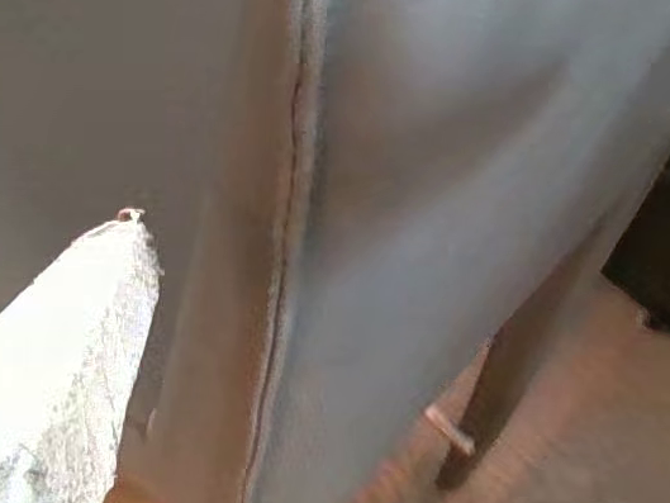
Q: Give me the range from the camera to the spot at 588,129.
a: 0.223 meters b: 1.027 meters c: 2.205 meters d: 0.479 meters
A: a: 0.223 meters
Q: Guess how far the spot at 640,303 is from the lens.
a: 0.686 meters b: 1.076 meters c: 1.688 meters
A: b: 1.076 meters
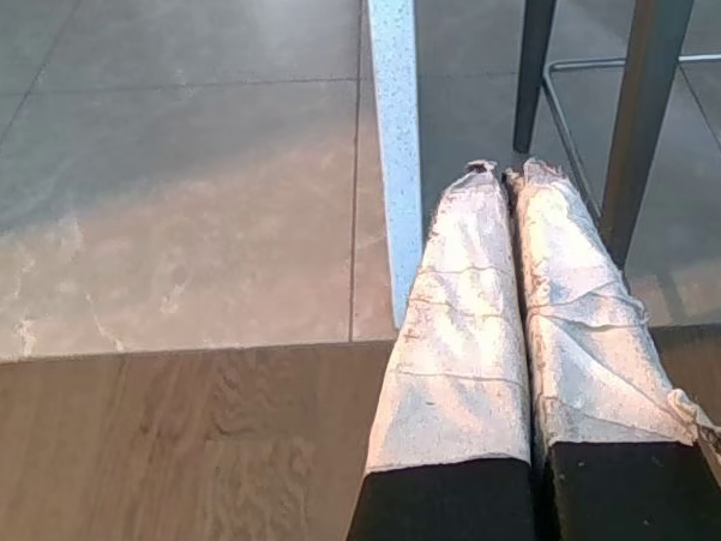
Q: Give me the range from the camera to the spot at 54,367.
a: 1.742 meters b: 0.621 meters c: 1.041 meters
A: c: 1.041 meters
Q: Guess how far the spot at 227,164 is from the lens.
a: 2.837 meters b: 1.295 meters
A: b: 1.295 meters
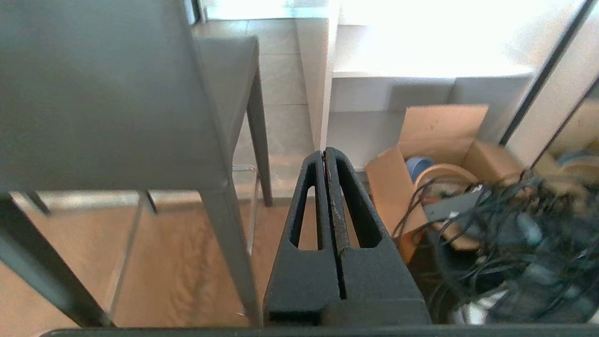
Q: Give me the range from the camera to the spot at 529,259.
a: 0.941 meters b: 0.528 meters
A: b: 0.528 meters
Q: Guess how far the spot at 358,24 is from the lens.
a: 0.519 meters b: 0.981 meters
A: b: 0.981 meters
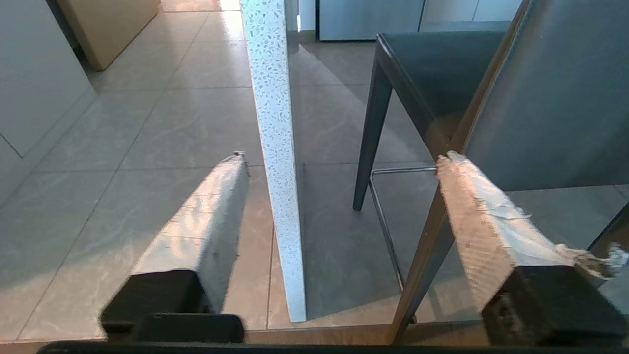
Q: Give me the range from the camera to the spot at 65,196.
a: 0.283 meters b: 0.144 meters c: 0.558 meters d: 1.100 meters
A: d: 1.100 meters
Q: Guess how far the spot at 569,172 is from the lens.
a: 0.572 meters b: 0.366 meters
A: b: 0.366 meters
